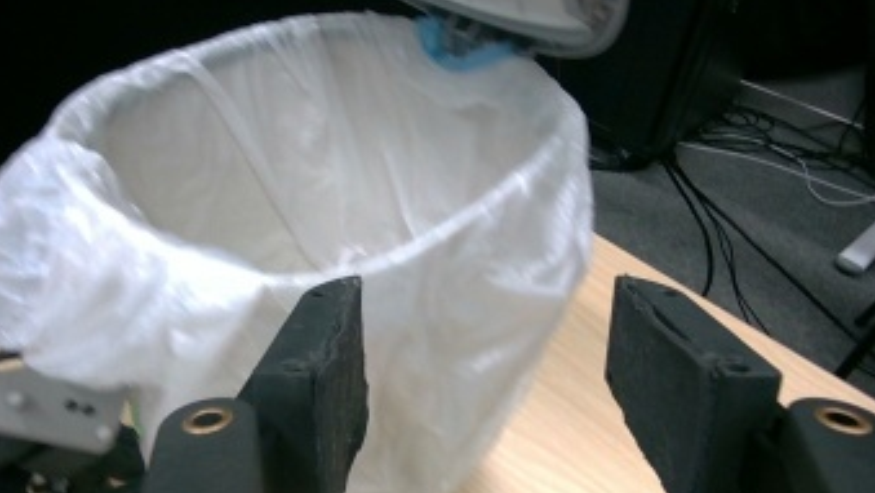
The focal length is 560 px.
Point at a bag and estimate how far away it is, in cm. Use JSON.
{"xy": [280, 161], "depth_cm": 35.0}
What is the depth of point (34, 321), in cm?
20.3
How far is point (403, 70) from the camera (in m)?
0.31
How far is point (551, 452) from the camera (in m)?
0.40
